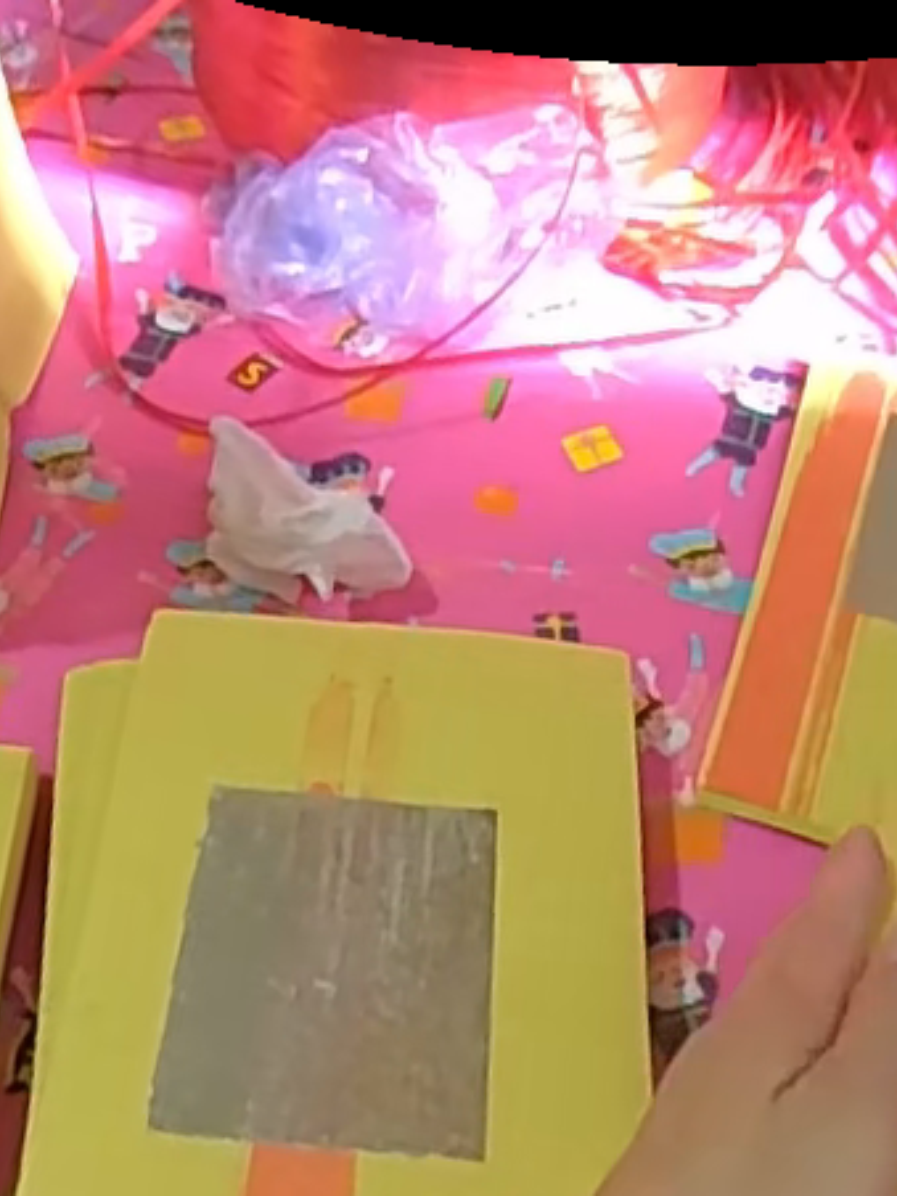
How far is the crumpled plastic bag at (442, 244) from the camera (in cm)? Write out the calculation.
Opposite edges: (227, 294), (604, 156)
Physical size: about 17.3 cm
Size in pixels = sqrt((604 - 227)^2 + (294 - 156)^2) = 401 px
Focal length: about 1480 px
Distance from the camera = focal length * physical size / size in pixels = 1480 * 17.3 / 401 = 63.9 cm
